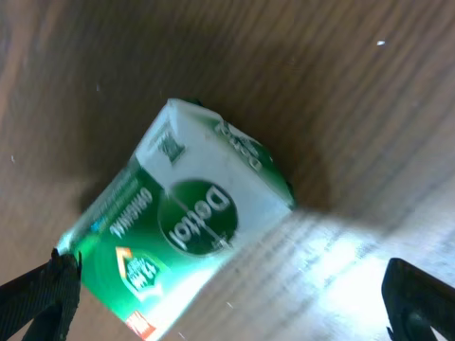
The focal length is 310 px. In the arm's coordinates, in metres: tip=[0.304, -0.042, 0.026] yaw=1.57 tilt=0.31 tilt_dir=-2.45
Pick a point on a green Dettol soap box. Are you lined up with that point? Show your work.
Green Dettol soap box: pixel (198, 195)
Where the gripper would land: (236, 263)
Offset right in the image ~ -0.013 m
Offset up in the image ~ 0.025 m
Image right, in the arm's axes = (cos(yaw), sin(yaw)) = (cos(1.57), sin(1.57)) = (0.001, 1.000)
Image up, in the arm's axes = (-sin(yaw), cos(yaw)) = (-1.000, 0.001)
Move = offset right * image right + offset up * image up = -0.013 * (0.001, 1.000) + 0.025 * (-1.000, 0.001) = (-0.025, -0.013) m
New position = tip + move = (0.304, -0.042) + (-0.025, -0.013) = (0.279, -0.055) m
Length of the move = sqrt((-0.025)**2 + (-0.013)**2) = 0.028 m
Lined up (within 0.02 m)? 0.028 >= 0.02, so no
